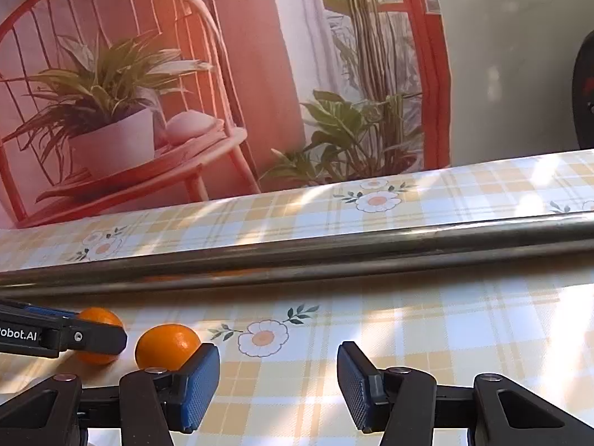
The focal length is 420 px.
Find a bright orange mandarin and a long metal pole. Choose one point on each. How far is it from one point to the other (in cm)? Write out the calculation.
Bright orange mandarin: at (164, 345), depth ≈ 21.9 cm
Long metal pole: at (498, 240), depth ≈ 23.1 cm
Gap across the image ≈ 20.7 cm
Depth gap = 23.1 - 21.9 = 1.2 cm
Distance = √(gap across the image² + depth gap²) = √(20.7² + 1.2²) = 20.7 cm
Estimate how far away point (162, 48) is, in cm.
57.6
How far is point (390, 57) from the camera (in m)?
0.743
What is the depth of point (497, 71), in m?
1.080
